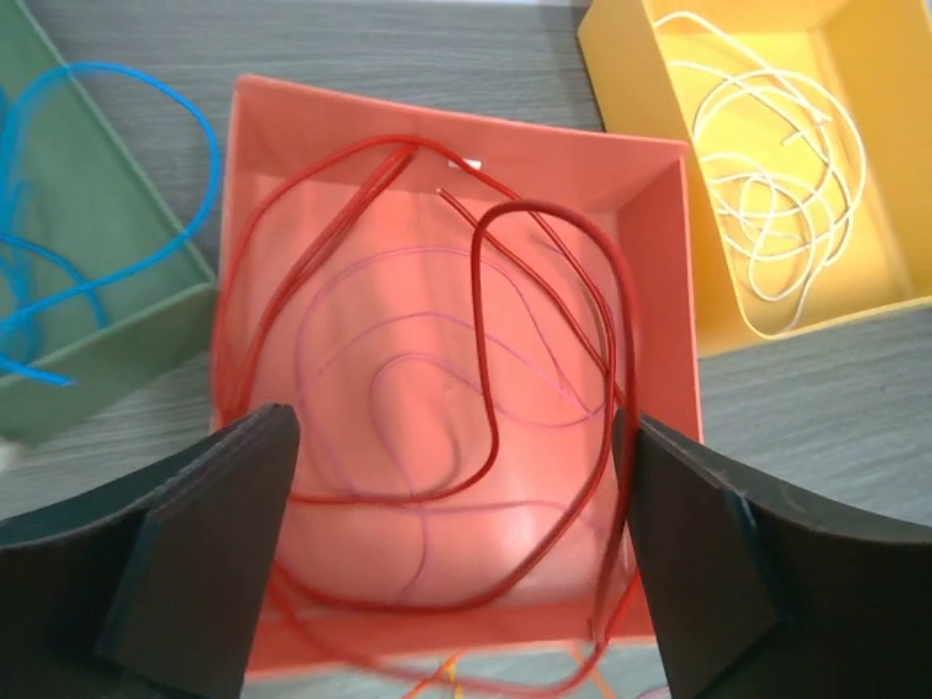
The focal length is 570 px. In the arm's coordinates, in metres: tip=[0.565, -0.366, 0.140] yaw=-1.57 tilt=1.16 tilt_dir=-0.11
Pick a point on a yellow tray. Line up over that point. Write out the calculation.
Yellow tray: pixel (865, 50)
Going straight down, the gripper lands at: (395, 458)
Gap right in the image ≈ 0.272 m
Gap up in the image ≈ 0.245 m
Image right, in the arm's axes = (cos(yaw), sin(yaw)) = (cos(-1.57), sin(-1.57)) = (0.001, -1.000)
Image up, in the arm's axes = (-sin(yaw), cos(yaw)) = (1.000, 0.001)
Move = gap right * image right + gap up * image up = 0.272 * (0.001, -1.000) + 0.245 * (1.000, 0.001) = (0.245, -0.272) m
New position = tip + move = (0.565, -0.366) + (0.245, -0.272) = (0.810, -0.638) m
Length of the move = sqrt(0.245^2 + (-0.272)^2) = 0.366 m
Lined up already (within 0.02 m)? 0.366 >= 0.02, so no
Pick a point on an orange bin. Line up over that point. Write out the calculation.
Orange bin: pixel (370, 348)
Going straight down, the gripper lands at: (395, 458)
Gap right in the image ≈ -0.013 m
Gap up in the image ≈ 0.049 m
Image right, in the arm's axes = (cos(yaw), sin(yaw)) = (cos(-1.57), sin(-1.57)) = (0.001, -1.000)
Image up, in the arm's axes = (-sin(yaw), cos(yaw)) = (1.000, 0.001)
Move = gap right * image right + gap up * image up = -0.013 * (0.001, -1.000) + 0.049 * (1.000, 0.001) = (0.049, 0.013) m
New position = tip + move = (0.565, -0.366) + (0.049, 0.013) = (0.614, -0.353) m
Length of the move = sqrt(0.049^2 + 0.013^2) = 0.051 m
Lined up already (within 0.02 m)? 0.051 >= 0.02, so no
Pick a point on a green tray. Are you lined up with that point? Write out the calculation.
Green tray: pixel (98, 211)
Going straight down, the gripper lands at: (395, 458)
Gap right in the image ≈ -0.130 m
Gap up in the image ≈ 0.100 m
Image right, in the arm's axes = (cos(yaw), sin(yaw)) = (cos(-1.57), sin(-1.57)) = (0.001, -1.000)
Image up, in the arm's axes = (-sin(yaw), cos(yaw)) = (1.000, 0.001)
Move = gap right * image right + gap up * image up = -0.130 * (0.001, -1.000) + 0.100 * (1.000, 0.001) = (0.100, 0.130) m
New position = tip + move = (0.565, -0.366) + (0.100, 0.130) = (0.665, -0.236) m
Length of the move = sqrt(0.100^2 + 0.130^2) = 0.164 m
Lined up (within 0.02 m)? 0.164 >= 0.02, so no
